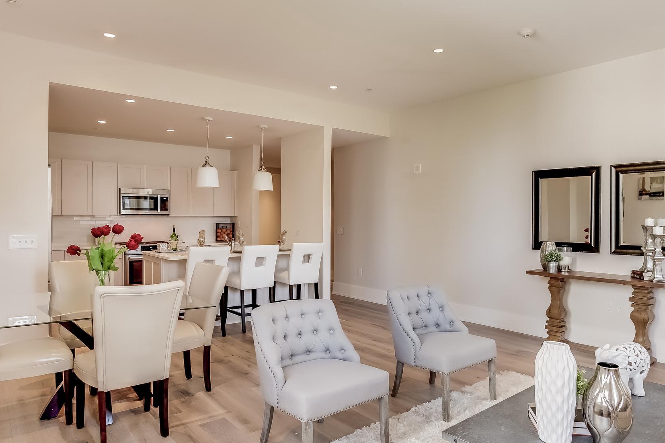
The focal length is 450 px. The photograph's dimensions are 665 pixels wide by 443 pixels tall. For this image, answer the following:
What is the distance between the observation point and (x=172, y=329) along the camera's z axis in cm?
273

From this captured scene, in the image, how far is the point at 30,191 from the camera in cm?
412

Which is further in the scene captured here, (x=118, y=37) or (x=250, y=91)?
(x=250, y=91)

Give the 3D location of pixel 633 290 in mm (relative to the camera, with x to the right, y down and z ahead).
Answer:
(2734, 623, 3974)

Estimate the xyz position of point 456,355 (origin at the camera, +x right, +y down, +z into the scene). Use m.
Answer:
(0.80, 0.87, 2.90)

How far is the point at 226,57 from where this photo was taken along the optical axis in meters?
4.54

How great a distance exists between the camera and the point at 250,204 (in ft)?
26.3

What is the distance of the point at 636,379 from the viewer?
85.8 inches

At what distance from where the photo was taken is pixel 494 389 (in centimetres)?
316

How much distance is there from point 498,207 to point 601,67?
180 centimetres

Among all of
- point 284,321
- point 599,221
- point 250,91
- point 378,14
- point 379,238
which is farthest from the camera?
point 379,238

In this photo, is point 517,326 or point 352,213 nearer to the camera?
point 517,326

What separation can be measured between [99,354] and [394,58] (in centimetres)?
355

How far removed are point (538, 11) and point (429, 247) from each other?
344cm

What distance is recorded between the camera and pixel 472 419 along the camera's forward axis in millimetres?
1983

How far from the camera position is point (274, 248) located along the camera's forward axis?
534 cm

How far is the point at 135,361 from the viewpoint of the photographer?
2.63 m

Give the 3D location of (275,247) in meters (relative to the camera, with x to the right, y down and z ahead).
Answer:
(-0.66, 0.30, 5.34)

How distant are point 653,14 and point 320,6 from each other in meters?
2.54

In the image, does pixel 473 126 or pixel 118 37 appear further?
pixel 473 126

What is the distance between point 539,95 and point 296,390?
430cm

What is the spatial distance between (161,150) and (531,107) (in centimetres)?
598

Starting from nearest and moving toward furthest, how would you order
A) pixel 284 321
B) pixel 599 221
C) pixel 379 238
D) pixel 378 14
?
pixel 284 321, pixel 378 14, pixel 599 221, pixel 379 238
